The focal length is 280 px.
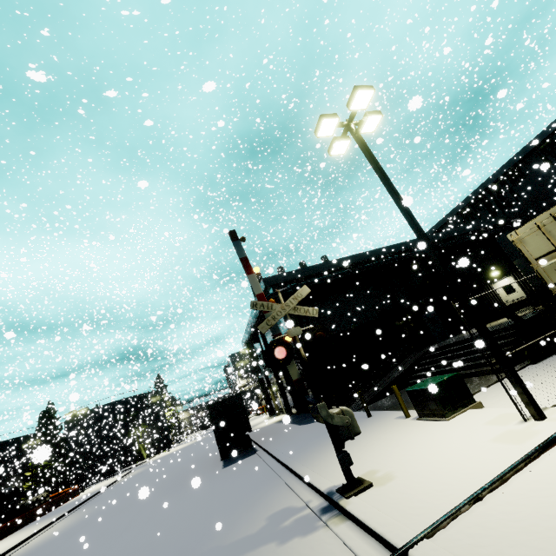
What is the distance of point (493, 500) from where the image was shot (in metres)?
4.21

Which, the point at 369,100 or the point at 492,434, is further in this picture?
the point at 369,100

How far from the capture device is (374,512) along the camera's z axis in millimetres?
5125

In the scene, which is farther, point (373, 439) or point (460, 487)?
point (373, 439)

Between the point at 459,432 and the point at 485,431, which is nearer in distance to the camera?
the point at 485,431

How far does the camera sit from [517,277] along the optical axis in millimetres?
18562

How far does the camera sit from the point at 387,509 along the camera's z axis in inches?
201

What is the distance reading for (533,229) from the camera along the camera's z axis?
7.06 meters

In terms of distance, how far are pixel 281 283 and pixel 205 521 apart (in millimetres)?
14135

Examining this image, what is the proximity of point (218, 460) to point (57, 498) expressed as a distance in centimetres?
2361

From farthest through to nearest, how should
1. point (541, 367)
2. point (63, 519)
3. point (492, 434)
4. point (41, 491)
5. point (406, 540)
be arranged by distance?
1. point (63, 519)
2. point (541, 367)
3. point (492, 434)
4. point (41, 491)
5. point (406, 540)

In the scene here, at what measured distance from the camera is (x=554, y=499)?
3768 mm

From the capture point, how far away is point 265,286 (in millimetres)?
21438

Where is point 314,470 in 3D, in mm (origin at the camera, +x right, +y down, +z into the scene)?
(1170, 6100, 8812)

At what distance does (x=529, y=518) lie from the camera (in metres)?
3.64

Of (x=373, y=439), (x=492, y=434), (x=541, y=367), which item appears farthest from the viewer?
(x=541, y=367)

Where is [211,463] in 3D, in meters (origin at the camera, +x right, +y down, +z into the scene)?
(-4.76, 13.29, 19.92)

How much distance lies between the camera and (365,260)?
2452 centimetres

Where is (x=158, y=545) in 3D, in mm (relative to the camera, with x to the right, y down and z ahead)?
(-3709, 8296, 8633)

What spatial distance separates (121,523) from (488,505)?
1614cm

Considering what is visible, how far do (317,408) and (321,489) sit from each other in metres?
2.28

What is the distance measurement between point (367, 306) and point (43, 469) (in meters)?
62.4

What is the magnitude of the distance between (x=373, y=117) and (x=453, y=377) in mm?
9177
